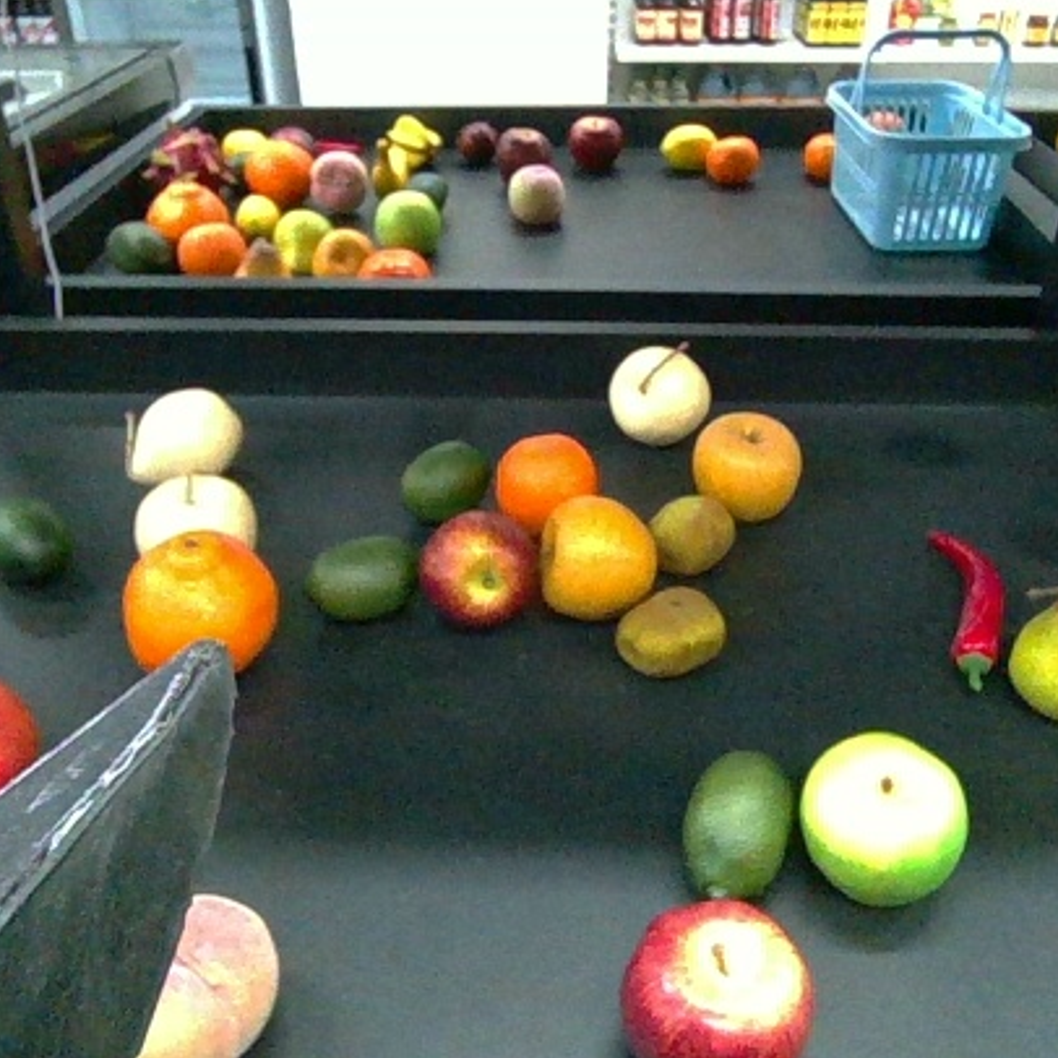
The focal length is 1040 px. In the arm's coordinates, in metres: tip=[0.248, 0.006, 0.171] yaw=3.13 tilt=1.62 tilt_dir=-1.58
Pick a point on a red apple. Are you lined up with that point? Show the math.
Red apple: at (717, 986)
Going straight down, the gripper lands: below the image
Gap right in the image ≈ 0.050 m
Gap up in the image ≈ 0.203 m
Image right, in the arm's axes = (cos(yaw), sin(yaw)) = (cos(3.13), sin(3.13)) = (-1.000, 0.012)
Image up, in the arm's axes = (-sin(yaw), cos(yaw)) = (-0.012, -1.000)
Move = gap right × image right + gap up × image up = 0.050 × (-1.000, 0.012) + 0.203 × (-0.012, -1.000) = (-0.052, -0.202) m
Target = tip + move = (0.248, 0.006) + (-0.052, -0.202) = (0.196, -0.196) m
Distance to move = √((-0.052)² + (-0.202)²) = 0.209 m
Lined up (within 0.02 m)? 0.209 ≥ 0.02, so no
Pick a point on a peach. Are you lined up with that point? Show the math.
Peach: at (212, 978)
Going straight down, the gripper lands: below the image
Gap right in the image ≈ -0.166 m
Gap up in the image ≈ 0.207 m
Image right, in the arm's axes = (cos(yaw), sin(yaw)) = (cos(3.13), sin(3.13)) = (-1.000, 0.012)
Image up, in the arm's axes = (-sin(yaw), cos(yaw)) = (-0.012, -1.000)
Move = gap right × image right + gap up × image up = -0.166 × (-1.000, 0.012) + 0.207 × (-0.012, -1.000) = (0.164, -0.209) m
Target = tip + move = (0.248, 0.006) + (0.164, -0.209) = (0.412, -0.203) m
Distance to move = √(0.164² + (-0.209)²) = 0.266 m
Lined up (within 0.02 m)? 0.266 ≥ 0.02, so no
